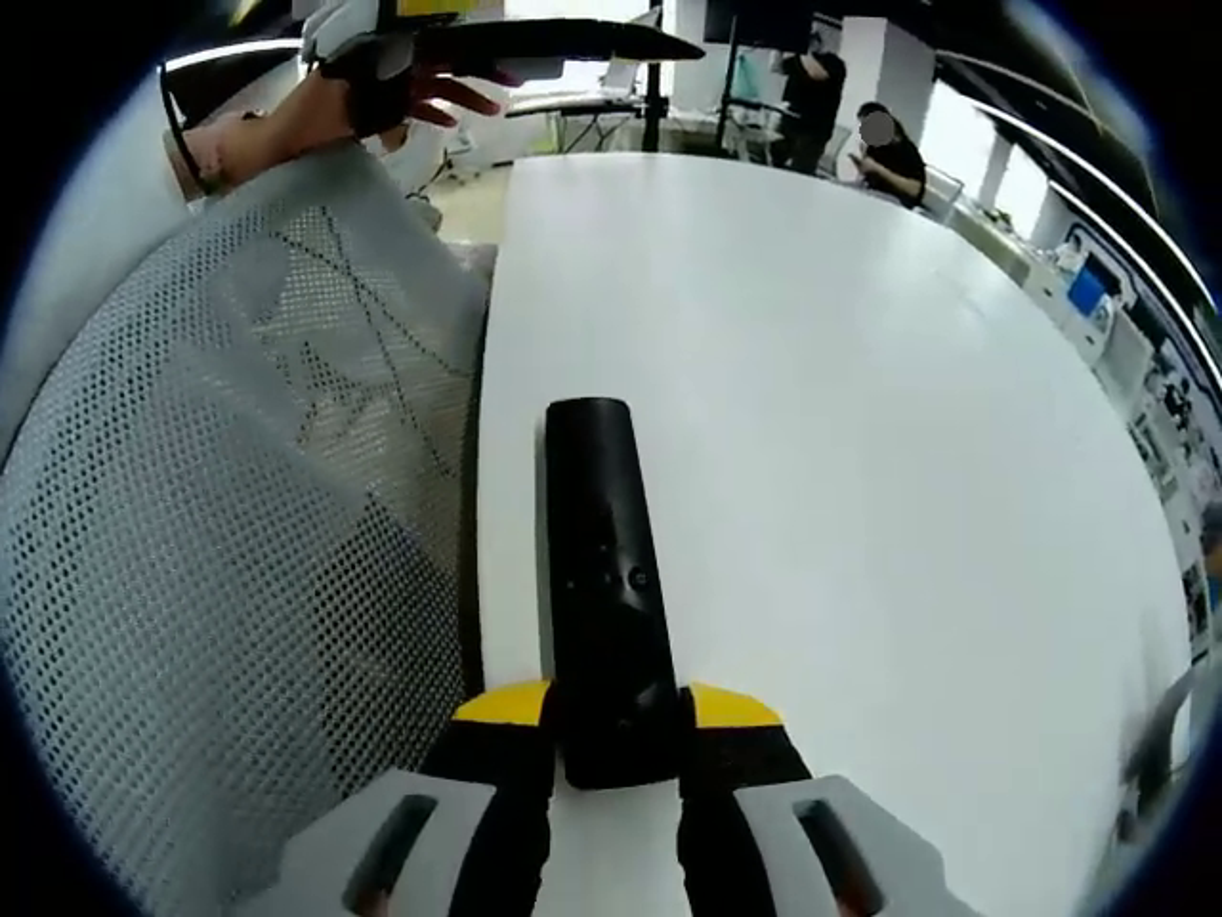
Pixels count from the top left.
(1) Teleop here, how wide is the long black remote control so I can set the jaws?
A) 1 cm
B) 3 cm
C) 2 cm
D) 6 cm
Solution: B
(2) How far is the long black remote control from me, looking through this camera?
A) 23 cm
B) 10 cm
Solution: B
